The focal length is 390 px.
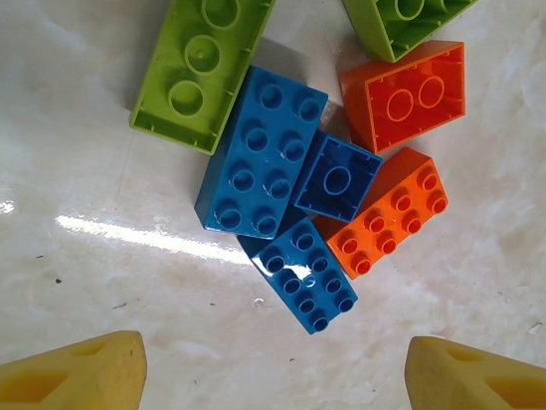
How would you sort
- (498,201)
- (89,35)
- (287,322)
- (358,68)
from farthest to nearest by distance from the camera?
(498,201), (287,322), (358,68), (89,35)

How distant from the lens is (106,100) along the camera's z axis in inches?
5.51

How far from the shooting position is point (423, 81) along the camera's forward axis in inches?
6.29

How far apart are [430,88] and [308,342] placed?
15.3cm

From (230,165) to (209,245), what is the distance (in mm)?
49

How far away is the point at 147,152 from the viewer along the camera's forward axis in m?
0.153

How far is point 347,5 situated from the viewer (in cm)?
15.4

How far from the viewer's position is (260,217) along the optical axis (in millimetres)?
157

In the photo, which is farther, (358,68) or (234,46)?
(358,68)

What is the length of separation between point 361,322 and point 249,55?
6.87 inches

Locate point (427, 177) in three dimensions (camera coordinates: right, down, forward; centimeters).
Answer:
(7.1, -1.3, 18.1)

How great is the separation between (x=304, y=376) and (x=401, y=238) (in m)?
0.111

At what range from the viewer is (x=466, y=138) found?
21.1cm

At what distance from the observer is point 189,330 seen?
195 mm

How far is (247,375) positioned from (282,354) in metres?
0.024

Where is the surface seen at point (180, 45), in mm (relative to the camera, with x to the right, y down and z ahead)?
(-31, -54, 132)

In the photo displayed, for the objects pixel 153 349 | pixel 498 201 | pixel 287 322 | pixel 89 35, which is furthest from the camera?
pixel 498 201

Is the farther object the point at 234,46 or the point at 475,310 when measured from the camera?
the point at 475,310

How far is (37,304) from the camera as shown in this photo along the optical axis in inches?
6.32

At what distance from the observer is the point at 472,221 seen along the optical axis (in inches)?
9.47

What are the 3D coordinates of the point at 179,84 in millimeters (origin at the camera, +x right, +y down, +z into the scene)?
(-32, -41, 134)

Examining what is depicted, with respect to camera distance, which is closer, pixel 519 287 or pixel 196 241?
pixel 196 241

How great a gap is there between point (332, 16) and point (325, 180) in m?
0.066
